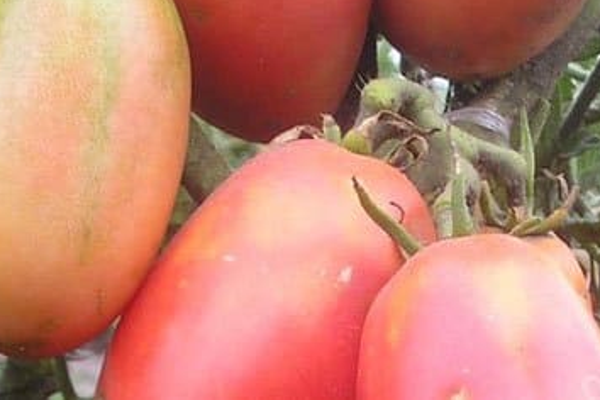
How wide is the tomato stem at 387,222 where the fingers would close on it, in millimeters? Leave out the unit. 3
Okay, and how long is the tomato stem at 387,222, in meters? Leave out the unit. 0.021
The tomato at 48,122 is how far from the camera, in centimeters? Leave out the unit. 47.7
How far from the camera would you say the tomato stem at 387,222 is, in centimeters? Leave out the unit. 48.0
